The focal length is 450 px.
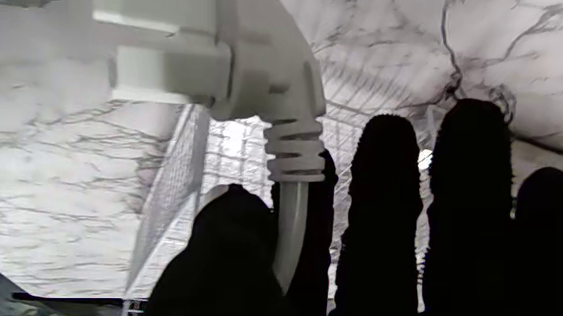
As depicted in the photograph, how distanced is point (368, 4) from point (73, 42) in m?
0.180

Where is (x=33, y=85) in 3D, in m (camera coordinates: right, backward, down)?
(-0.164, -0.340, -0.048)

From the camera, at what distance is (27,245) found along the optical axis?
652mm

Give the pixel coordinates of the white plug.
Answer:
(219, 50)

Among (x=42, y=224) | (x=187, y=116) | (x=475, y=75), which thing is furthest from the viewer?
(x=42, y=224)

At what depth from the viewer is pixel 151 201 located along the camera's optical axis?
457 millimetres

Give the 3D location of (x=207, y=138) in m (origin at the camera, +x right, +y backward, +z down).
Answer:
(-0.040, -0.268, -0.011)

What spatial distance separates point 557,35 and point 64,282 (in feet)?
2.757

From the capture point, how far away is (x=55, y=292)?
0.915 m

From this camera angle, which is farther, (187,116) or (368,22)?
(187,116)

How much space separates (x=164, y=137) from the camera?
1.300ft

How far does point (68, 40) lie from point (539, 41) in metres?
0.295

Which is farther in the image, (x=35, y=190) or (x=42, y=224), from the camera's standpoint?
(x=42, y=224)

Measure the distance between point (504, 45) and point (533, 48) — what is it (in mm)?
21

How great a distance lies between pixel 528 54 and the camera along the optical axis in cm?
28.1

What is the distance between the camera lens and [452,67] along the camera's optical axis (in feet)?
0.981

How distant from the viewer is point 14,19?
0.285 metres

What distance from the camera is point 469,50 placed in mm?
283
